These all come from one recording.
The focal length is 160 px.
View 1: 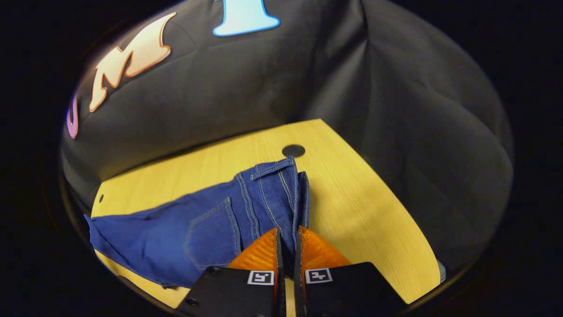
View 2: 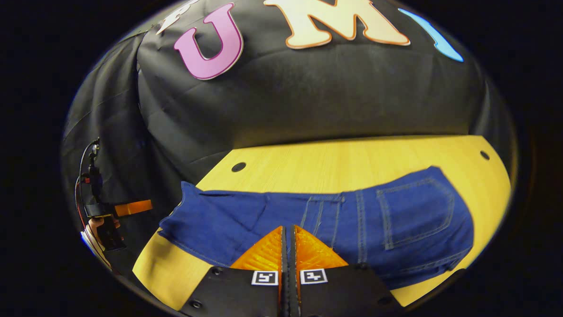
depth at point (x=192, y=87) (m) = 0.411
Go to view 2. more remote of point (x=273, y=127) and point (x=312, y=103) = point (x=273, y=127)
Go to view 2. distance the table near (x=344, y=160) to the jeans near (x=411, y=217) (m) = 0.230
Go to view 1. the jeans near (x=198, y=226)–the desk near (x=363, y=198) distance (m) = 0.277
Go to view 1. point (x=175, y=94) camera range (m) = 0.264
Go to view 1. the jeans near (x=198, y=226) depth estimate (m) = 0.184
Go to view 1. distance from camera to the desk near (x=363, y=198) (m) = 0.227
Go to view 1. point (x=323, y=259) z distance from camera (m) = 0.073
